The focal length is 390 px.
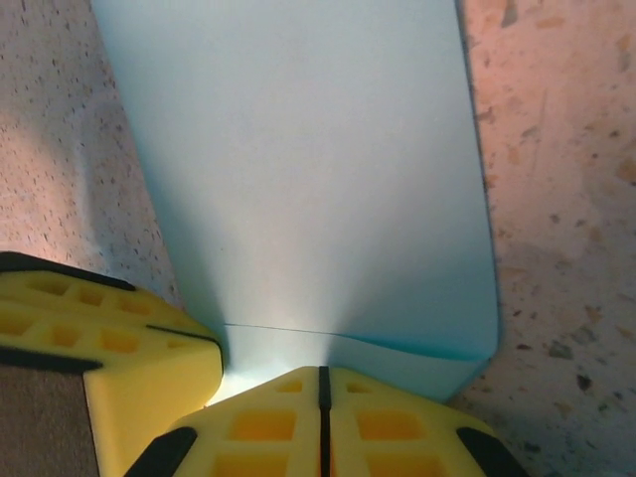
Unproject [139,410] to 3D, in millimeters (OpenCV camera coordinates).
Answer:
(-42, 39, 90)

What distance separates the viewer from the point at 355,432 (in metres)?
0.06

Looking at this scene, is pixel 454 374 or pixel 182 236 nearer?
pixel 454 374

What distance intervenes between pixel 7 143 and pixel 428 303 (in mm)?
235

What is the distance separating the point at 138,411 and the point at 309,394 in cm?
4.4

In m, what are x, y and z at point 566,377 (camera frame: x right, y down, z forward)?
(0.040, 0.022, 0.062)

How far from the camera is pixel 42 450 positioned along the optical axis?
0.08m

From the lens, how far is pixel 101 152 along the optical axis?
14.1 cm

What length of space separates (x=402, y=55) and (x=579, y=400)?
0.06 meters

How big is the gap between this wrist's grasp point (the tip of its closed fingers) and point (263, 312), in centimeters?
2.5

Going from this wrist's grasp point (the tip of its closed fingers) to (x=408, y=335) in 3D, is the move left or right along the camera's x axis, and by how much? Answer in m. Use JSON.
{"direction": "right", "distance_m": 0.017}

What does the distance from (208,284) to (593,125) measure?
0.329ft

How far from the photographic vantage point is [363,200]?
78mm

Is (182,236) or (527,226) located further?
(182,236)

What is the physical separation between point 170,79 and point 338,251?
0.07 metres

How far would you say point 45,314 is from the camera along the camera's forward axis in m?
0.09

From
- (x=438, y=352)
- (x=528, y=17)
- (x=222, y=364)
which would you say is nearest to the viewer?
(x=528, y=17)

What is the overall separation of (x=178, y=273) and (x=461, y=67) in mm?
102

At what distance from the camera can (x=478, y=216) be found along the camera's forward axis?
65mm

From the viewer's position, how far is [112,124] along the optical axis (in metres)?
0.13

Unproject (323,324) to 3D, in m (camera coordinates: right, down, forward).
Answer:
(0.001, 0.019, 0.092)

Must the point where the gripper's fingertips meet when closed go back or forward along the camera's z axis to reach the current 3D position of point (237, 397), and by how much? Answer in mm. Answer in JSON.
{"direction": "back", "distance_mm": 19}

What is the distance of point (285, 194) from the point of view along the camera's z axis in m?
0.09

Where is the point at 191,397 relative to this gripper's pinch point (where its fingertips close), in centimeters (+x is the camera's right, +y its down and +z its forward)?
(-3.6, 0.8, 1.3)

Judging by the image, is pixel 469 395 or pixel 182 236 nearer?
pixel 469 395

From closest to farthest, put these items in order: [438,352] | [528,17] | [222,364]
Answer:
[528,17] → [438,352] → [222,364]

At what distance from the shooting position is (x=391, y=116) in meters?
0.07
